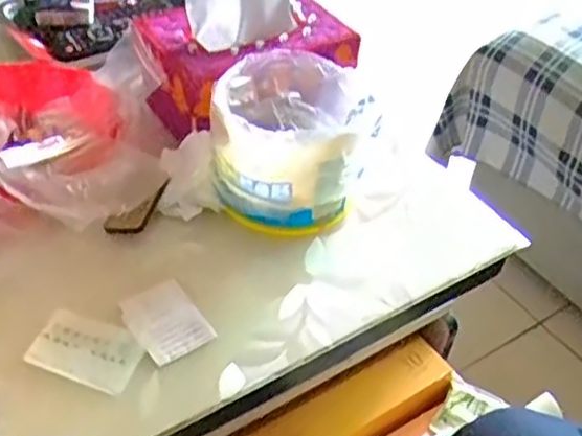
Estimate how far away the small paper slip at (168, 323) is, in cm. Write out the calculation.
Edges: (142, 291), (189, 353)
True span ≈ 6.4 cm
Apparent span = √((189 - 142)² + (353 - 291)²) = 78 px
Focal length ≈ 720 px
Distance = focal length × true span / apparent span = 720 × 6.4 / 78 = 59.1 cm
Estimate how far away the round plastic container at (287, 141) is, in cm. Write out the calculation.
Edges: (287, 49), (289, 236)
True span ≈ 18.0 cm
Apparent span = √((289 - 287)² + (236 - 49)²) = 187 px
Distance = focal length × true span / apparent span = 720 × 18.0 / 187 = 69.3 cm
